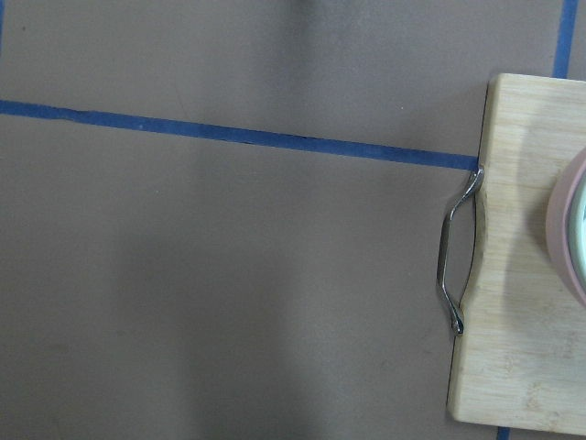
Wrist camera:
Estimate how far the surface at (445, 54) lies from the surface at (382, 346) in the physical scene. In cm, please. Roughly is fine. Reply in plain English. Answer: The surface at (382, 346) and the surface at (445, 54) are 21 centimeters apart.
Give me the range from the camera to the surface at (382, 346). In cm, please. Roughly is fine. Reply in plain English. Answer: The distance from the camera to the surface at (382, 346) comes out to 31 centimeters.
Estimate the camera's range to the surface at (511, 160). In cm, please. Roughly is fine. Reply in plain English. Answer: The scene depth at the surface at (511, 160) is 28 centimeters.
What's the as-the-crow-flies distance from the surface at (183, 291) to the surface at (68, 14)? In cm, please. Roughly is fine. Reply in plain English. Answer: The actual distance between the surface at (183, 291) and the surface at (68, 14) is close to 22 centimeters.
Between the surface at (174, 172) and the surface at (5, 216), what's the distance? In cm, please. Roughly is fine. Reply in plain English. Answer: In the real scene, the surface at (174, 172) and the surface at (5, 216) are separated by 13 centimeters, point to point.
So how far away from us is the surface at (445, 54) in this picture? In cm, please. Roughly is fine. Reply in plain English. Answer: From the lens, the surface at (445, 54) is about 30 centimeters away.
